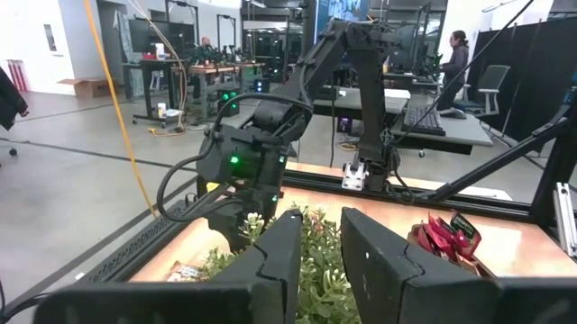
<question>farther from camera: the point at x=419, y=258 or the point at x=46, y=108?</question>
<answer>Of the two, the point at x=419, y=258 and the point at x=46, y=108, the farther is the point at x=46, y=108.</answer>
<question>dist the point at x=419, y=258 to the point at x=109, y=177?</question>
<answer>Taking depth into account, the point at x=419, y=258 and the point at x=109, y=177 are 3.25 m apart.</answer>
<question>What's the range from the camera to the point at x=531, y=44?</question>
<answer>The point at x=531, y=44 appears at a camera distance of 3.70 m.</answer>
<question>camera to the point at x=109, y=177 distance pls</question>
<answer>As far as I can tell, the point at x=109, y=177 is 2.79 m from the camera.</answer>
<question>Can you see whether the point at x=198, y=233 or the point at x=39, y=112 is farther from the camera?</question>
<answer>Of the point at x=198, y=233 and the point at x=39, y=112, the camera is farther from the point at x=39, y=112.</answer>
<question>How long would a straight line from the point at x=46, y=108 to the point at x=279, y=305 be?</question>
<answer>The point at x=46, y=108 and the point at x=279, y=305 are 6.48 m apart.</answer>
